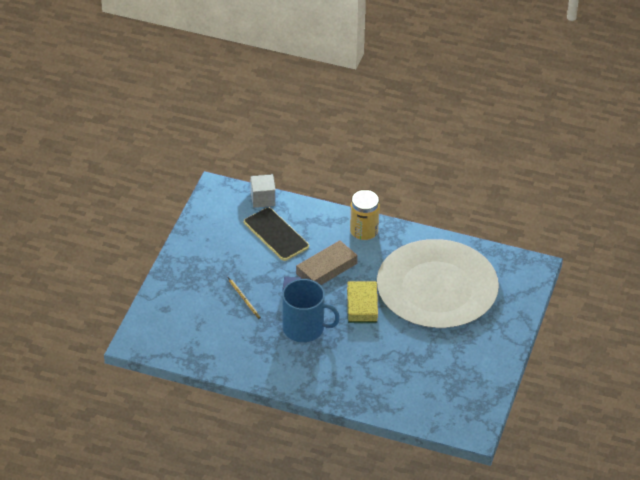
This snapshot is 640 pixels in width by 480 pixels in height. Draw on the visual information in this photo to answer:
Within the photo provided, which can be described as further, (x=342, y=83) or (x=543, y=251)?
(x=342, y=83)

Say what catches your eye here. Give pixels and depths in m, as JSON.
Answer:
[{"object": "phone", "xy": [276, 234], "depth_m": 4.783}, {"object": "mug", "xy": [305, 311], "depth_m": 4.498}]

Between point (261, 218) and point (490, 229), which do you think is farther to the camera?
point (490, 229)

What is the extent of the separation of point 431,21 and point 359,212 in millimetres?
1742

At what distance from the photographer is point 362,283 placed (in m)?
4.65

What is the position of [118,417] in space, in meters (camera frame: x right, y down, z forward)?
(-0.496, 0.437, 5.262)

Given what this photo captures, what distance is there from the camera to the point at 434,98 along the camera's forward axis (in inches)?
240.36

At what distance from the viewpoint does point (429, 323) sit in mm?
4589

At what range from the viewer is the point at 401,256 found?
4732 mm

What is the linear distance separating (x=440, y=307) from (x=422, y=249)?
0.17 m

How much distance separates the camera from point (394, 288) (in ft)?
15.32

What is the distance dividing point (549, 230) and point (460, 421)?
1.42 meters

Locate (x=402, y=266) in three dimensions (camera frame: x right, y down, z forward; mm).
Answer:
(182, 59, 4717)

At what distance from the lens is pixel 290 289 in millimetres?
4560

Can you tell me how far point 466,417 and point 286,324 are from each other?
43.8cm

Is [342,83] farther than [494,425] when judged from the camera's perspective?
Yes

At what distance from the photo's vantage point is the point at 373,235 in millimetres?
4778

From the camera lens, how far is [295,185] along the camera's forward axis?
5.85m
